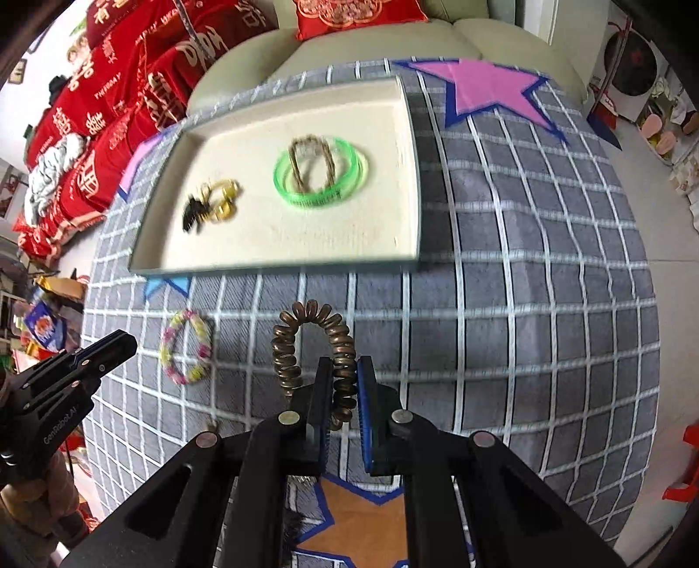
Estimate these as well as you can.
- Tell me how far it is between the point at 303,170 and the grey grid-patterned cloth located at 524,306. Answer in centimetres.
= 22
- the point at 120,279 further from lens than the grey grid-patterned cloth located at 524,306
Reply YES or NO.
= YES
- Who is nearer to the camera, the point at 542,414 or the point at 249,149?
= point at 542,414
- Need depth of the point at 556,179 from the camera. Answer in centimetres.
= 18
